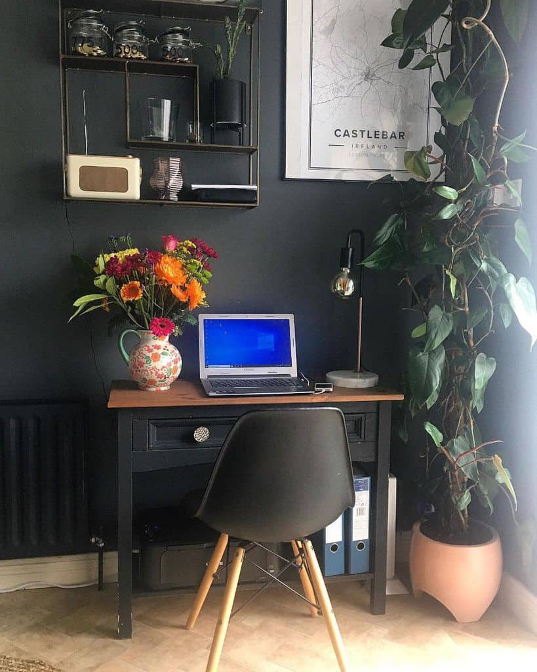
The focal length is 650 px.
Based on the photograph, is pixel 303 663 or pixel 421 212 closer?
pixel 303 663

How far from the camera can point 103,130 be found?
2416 millimetres

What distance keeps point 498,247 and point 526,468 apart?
31.1 inches

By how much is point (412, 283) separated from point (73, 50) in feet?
5.09

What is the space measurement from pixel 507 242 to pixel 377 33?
3.18 ft

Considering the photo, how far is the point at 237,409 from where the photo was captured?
214cm

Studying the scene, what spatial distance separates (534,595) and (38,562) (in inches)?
71.8

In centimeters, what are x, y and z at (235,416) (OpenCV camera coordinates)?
(-11, 27, 215)

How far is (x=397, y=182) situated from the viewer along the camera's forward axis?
237 cm

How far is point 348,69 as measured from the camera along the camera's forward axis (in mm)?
2541

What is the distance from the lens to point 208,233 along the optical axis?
2.54m

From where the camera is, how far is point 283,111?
2.54 metres

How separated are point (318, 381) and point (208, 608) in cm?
91

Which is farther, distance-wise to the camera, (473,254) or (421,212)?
(421,212)

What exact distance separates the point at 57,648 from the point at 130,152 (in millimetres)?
1733

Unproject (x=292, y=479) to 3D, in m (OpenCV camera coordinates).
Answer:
(0.06, 0.38, 1.74)

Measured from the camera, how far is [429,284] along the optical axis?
7.95 ft

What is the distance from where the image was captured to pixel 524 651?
213cm

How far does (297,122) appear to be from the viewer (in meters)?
2.53

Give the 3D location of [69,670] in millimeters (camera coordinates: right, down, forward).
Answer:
(-605, 1014, 1977)
